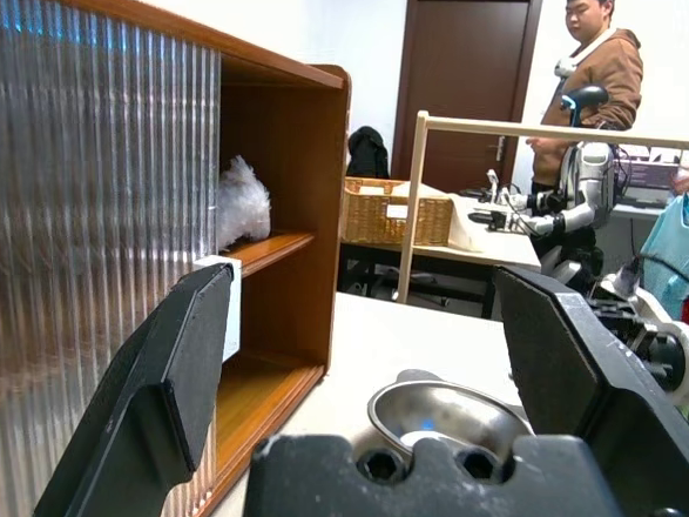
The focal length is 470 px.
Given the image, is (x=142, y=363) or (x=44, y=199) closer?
(x=142, y=363)

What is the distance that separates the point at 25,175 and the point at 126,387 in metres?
0.150

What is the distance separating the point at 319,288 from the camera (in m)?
0.513

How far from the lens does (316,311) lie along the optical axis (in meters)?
0.522

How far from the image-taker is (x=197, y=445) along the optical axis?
8.0cm

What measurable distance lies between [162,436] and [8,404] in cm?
15.8

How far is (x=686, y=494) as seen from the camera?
0.062m

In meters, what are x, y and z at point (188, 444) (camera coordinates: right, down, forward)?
(-0.026, 0.031, 0.075)

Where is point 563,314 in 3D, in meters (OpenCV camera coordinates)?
(0.039, 0.010, 0.083)

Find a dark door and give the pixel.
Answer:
(463,78)

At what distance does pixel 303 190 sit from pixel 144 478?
43.3cm

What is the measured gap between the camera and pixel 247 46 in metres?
0.282

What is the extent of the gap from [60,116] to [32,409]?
124 mm

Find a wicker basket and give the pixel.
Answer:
(398, 213)

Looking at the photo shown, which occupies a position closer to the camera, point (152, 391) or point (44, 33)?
point (152, 391)

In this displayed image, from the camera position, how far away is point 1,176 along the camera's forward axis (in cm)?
16.6

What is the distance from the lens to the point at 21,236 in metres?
0.176

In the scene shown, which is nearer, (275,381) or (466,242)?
(275,381)

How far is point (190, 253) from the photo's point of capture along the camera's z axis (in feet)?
0.865

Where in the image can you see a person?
[587,68]
